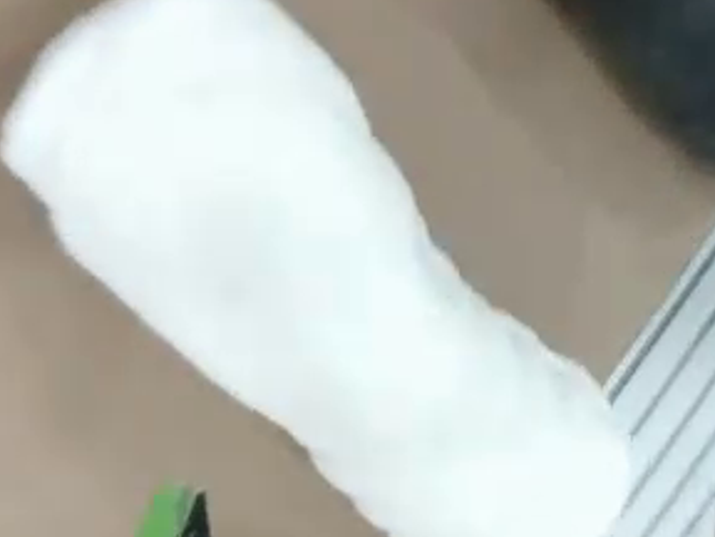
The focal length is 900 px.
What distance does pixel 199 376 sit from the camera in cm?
29.3

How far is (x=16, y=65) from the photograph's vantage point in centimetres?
26.5

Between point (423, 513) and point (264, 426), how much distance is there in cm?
7.6

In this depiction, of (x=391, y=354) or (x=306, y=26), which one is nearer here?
(x=391, y=354)

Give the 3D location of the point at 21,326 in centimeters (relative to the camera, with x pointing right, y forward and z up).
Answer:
(-10.6, 27.2, -1.8)

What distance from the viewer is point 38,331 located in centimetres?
27.4

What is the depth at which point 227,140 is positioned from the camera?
222mm

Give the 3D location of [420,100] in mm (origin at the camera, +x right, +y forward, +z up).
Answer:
(22, 314, 59)

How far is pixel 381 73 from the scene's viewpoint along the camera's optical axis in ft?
1.011

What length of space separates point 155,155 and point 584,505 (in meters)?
0.156

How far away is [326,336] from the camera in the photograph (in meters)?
0.231

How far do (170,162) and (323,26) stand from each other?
10.4 centimetres

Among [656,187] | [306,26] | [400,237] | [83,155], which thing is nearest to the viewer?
[83,155]

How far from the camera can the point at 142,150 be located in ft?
0.714

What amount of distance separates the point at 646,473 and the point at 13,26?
1.481 ft

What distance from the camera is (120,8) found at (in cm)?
22.4

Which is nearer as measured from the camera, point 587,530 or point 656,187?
point 587,530

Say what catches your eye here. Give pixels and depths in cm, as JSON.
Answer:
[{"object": "white towel", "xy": [309, 267], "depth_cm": 22.8}]
